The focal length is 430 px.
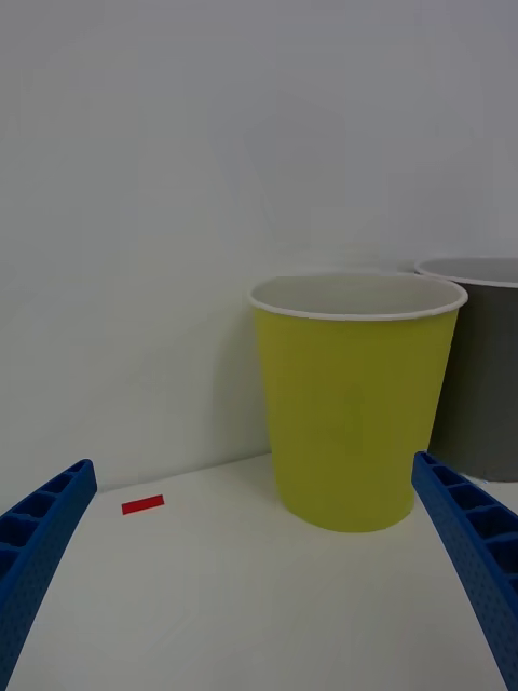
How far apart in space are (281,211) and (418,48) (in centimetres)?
24.2

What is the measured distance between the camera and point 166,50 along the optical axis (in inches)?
15.67

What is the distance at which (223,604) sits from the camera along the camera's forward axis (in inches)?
13.82

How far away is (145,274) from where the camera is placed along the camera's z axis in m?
0.44

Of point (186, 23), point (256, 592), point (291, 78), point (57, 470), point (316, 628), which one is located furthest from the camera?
point (57, 470)

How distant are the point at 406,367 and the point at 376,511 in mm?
158

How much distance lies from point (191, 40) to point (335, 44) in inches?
6.11

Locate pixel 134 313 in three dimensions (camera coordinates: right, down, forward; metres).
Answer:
(-0.132, -0.037, 0.453)

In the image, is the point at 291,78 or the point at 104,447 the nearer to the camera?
the point at 291,78

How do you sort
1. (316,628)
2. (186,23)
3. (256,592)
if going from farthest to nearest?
1. (186,23)
2. (256,592)
3. (316,628)

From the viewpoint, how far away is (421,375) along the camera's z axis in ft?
1.17

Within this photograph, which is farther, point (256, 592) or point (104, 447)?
point (104, 447)

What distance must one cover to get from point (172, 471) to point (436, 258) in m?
0.44

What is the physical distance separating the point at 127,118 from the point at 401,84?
0.31 meters

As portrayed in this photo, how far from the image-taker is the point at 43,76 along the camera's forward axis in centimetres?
37.3

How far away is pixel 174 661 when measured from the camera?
12.16 inches

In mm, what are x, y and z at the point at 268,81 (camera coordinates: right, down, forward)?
(11, -276, 437)

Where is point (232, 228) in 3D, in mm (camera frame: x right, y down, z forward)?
(-27, -131, 464)

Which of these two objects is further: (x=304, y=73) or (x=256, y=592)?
(x=304, y=73)

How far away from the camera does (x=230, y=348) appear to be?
0.50 meters

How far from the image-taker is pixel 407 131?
1.637 feet

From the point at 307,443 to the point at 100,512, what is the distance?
250 millimetres

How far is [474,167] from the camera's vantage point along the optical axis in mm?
540
